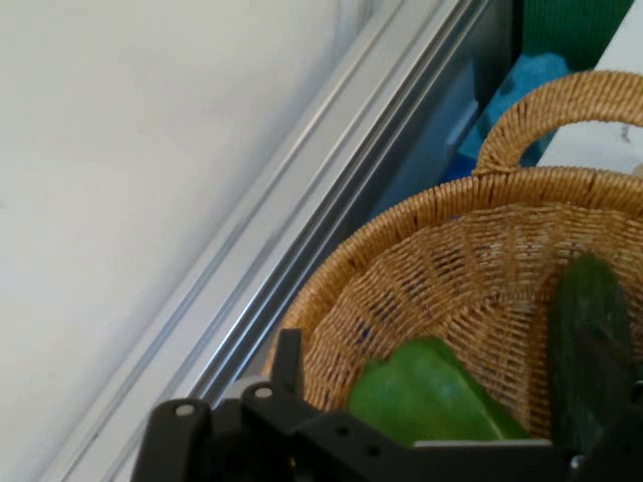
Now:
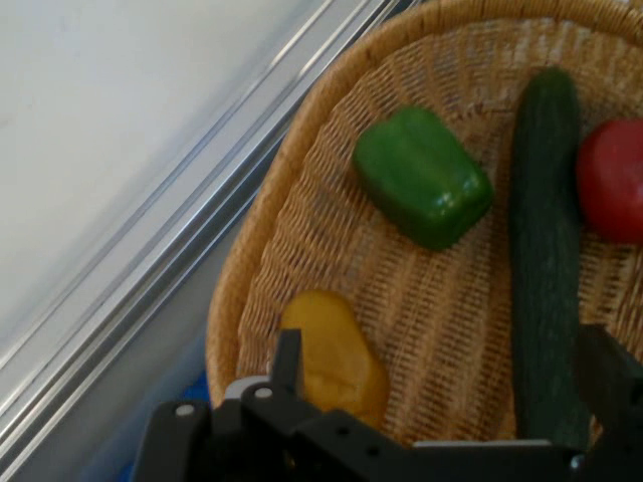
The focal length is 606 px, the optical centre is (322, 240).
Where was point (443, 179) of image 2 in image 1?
hidden
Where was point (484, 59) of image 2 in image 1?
[496, 244]
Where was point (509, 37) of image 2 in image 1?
[526, 220]
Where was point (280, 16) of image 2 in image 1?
[241, 166]
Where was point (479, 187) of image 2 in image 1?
hidden
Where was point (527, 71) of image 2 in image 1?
[551, 254]
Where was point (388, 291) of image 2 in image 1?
out of view
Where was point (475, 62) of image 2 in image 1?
[485, 248]
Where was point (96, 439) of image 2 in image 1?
out of view
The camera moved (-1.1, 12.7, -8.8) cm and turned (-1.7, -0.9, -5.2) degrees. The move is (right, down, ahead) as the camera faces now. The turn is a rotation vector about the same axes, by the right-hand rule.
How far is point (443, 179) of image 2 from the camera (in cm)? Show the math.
In image 1: hidden, so can't triangulate
Depth by eye ≈ 35.8 cm
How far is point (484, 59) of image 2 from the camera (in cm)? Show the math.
In image 1: (496, 244)
Lens distortion: small
With the camera's turn undone = (496, 244) rotated by (1.7, 0.9, 5.2) degrees = (506, 242)
Parallax in y = 242 - 59 = 183 px
Pixels from centre = 242 - 240 = 2 px
Depth = (focal length * move down - pixels from centre * move ahead) / parallax = (606 * 12.7 - 2 * (-8.8)) / 183 = (7696.2 - (-17.6)) / 183 = 7713.8 / 183 = 42.2 cm
